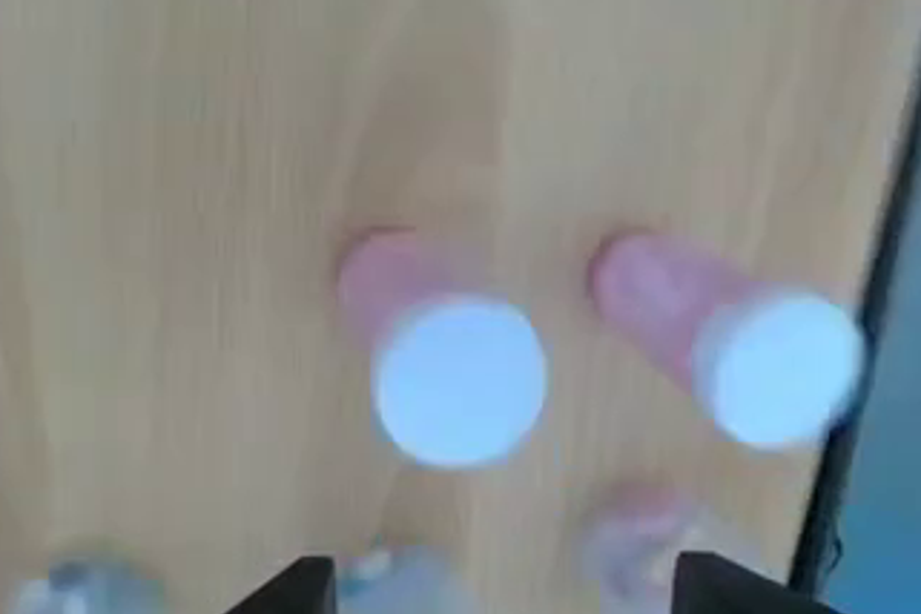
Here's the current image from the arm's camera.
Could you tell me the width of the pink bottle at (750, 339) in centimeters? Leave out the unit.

2.1

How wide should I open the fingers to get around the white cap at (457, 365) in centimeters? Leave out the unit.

2.6

